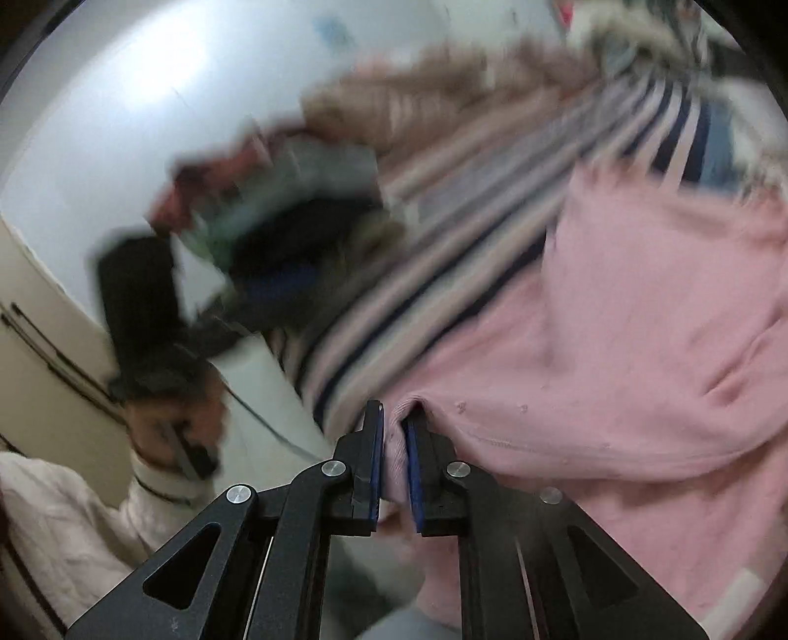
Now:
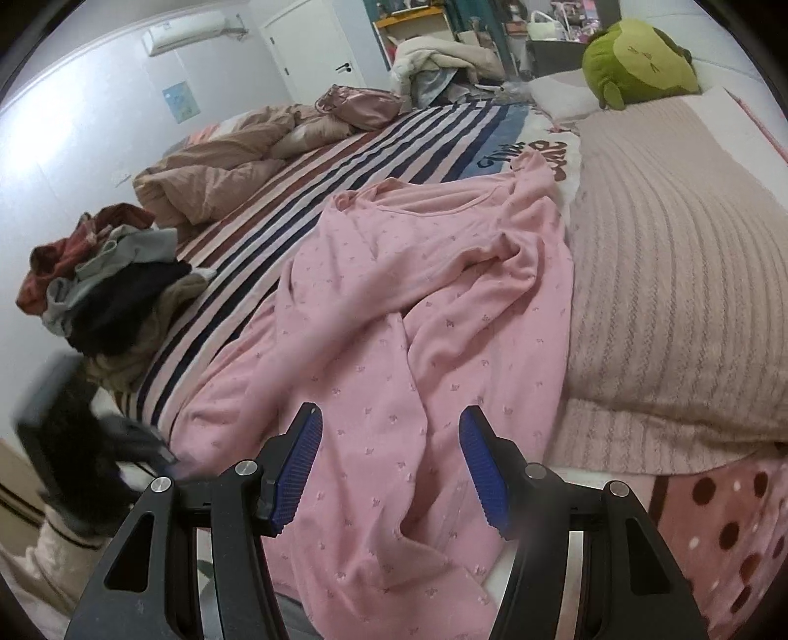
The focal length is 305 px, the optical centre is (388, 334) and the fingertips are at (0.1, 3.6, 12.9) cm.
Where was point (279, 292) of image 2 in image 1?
[542, 270]
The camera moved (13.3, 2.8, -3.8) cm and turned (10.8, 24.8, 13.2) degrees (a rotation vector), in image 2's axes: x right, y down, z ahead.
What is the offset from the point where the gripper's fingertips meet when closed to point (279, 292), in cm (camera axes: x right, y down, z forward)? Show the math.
In image 1: (542, 270)
Lens distortion: too large to triangulate
Estimated depth ≈ 30.3 cm
Right of the camera ≈ -11.5 cm
Down from the camera ≈ -4.4 cm
Offset = (right, down, depth) − fingertips = (-11.5, -4.4, 30.3) − (0.1, 3.6, 12.9) = (-11.6, -8.0, 17.4) cm
Between the fingers? no
